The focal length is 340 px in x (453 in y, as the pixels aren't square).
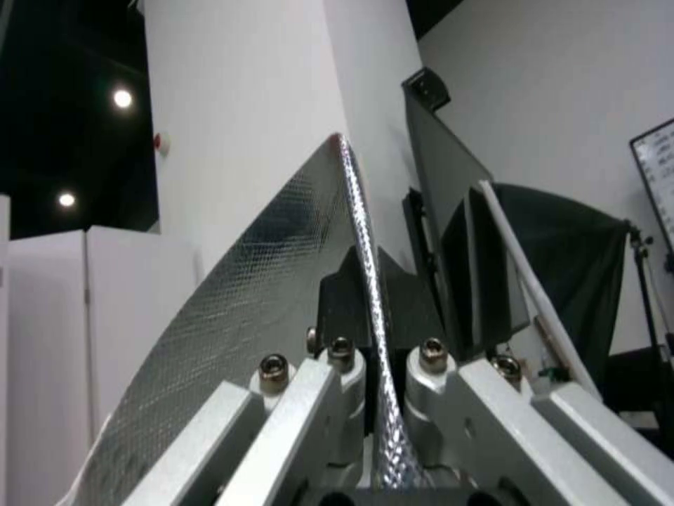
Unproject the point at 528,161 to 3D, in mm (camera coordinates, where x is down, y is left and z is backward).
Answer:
(-517, -1408, -2526)

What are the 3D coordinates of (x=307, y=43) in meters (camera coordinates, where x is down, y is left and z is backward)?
(-0.568, 0.111, -1.224)

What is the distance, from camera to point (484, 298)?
3.353 feet

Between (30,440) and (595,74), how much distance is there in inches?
127.87

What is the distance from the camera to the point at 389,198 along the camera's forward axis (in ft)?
3.890

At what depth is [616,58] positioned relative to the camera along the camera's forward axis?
221.7cm

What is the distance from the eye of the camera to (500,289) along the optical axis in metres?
1.181

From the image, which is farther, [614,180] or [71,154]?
[71,154]

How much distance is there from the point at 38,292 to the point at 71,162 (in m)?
3.735

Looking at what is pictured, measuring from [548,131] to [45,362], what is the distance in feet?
9.725

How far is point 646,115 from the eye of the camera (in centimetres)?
211.6

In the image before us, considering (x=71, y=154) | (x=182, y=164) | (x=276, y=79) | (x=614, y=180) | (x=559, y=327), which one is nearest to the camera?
(x=559, y=327)

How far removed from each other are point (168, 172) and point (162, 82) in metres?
0.439

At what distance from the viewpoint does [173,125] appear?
1.818m

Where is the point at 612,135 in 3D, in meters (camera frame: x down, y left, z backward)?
(-0.584, -1.792, -2.218)

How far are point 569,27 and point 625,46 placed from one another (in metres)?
0.356

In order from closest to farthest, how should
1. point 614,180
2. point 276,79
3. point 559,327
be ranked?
1. point 559,327
2. point 276,79
3. point 614,180

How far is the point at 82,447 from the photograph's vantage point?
3.652 ft

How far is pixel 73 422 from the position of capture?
3.659ft

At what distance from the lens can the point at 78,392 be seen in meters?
1.137

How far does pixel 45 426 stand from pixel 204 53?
131.8 cm

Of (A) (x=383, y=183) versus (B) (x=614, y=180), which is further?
(B) (x=614, y=180)

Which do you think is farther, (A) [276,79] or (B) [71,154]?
(B) [71,154]
